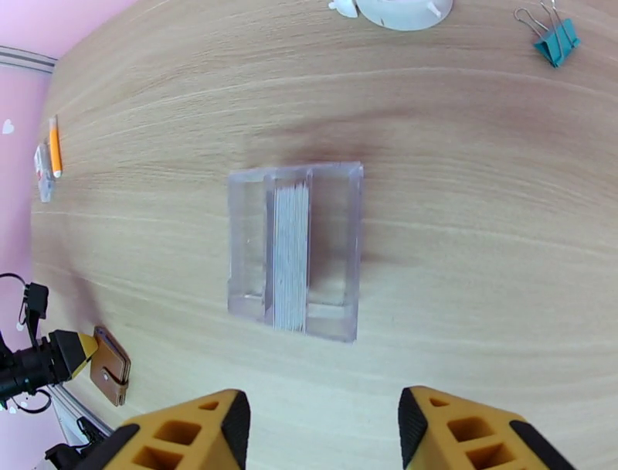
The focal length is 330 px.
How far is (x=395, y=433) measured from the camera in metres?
0.241

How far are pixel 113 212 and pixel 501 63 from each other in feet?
1.418

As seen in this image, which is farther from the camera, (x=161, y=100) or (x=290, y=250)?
(x=161, y=100)

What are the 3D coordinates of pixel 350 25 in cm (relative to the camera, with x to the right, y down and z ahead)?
(2.7, -18.6, 23.0)

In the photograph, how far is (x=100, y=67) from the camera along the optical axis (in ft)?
1.136

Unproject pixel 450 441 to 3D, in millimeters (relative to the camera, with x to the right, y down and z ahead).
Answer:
(30, 46, 59)

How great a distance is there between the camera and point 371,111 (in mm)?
232

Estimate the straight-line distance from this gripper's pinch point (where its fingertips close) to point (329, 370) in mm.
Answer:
176

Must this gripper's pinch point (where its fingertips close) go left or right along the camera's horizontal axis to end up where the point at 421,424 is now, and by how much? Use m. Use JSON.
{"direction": "right", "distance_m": 0.024}

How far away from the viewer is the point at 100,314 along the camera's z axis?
36.1cm

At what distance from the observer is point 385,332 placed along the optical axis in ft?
0.784

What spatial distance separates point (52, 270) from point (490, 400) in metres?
0.650

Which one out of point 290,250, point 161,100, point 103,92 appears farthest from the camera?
point 103,92

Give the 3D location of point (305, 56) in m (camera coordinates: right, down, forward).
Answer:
(-0.012, -0.160, 0.245)

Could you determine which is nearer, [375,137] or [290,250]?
[290,250]

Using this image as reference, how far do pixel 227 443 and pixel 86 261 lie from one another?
42.5cm

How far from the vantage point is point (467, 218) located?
215 mm

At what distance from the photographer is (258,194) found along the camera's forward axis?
10.49 inches

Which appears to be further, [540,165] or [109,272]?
[109,272]

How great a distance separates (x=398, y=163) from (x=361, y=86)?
69 mm

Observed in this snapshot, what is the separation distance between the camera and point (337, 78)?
0.780 ft

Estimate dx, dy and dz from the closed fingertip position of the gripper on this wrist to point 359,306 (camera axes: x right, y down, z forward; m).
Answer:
(0.029, -0.001, 0.155)

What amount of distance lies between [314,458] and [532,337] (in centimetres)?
23.0

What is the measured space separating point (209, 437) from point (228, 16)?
0.357 m

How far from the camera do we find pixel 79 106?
36.6cm

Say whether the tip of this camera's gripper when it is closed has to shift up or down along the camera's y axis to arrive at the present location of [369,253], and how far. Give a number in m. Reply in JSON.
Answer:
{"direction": "up", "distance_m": 0.041}

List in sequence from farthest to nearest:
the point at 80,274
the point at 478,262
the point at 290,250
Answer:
the point at 80,274
the point at 478,262
the point at 290,250
